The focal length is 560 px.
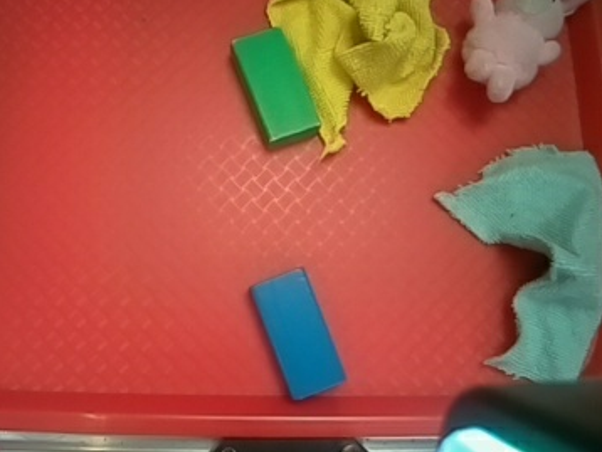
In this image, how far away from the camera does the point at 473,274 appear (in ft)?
0.987

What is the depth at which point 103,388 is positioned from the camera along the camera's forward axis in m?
0.264

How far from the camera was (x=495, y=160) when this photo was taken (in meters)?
0.313

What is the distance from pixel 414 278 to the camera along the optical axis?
0.971ft

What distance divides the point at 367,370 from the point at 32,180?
0.199 meters

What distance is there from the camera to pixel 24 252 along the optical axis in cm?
27.0

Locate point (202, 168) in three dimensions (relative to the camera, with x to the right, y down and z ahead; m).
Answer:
(-0.051, -0.030, 0.289)

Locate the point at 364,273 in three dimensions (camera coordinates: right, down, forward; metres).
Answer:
(0.033, 0.024, 0.292)

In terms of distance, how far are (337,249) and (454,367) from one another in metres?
0.086

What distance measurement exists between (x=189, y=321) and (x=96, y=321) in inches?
1.84

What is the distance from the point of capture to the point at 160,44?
0.973ft

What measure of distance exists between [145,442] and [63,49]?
0.212m

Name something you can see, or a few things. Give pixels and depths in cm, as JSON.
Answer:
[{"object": "pink bunny", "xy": [518, 32], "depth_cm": 30.4}, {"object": "green block", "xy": [274, 86], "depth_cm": 29.1}, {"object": "blue block", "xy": [296, 333], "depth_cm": 27.2}, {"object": "crumpled yellow cloth", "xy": [367, 32], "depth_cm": 28.8}, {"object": "pale teal rag", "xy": [579, 222], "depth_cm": 29.2}, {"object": "red tray", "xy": [63, 257], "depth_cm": 27.2}]

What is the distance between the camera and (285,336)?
10.67 inches

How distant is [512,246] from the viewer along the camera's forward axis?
30.6cm
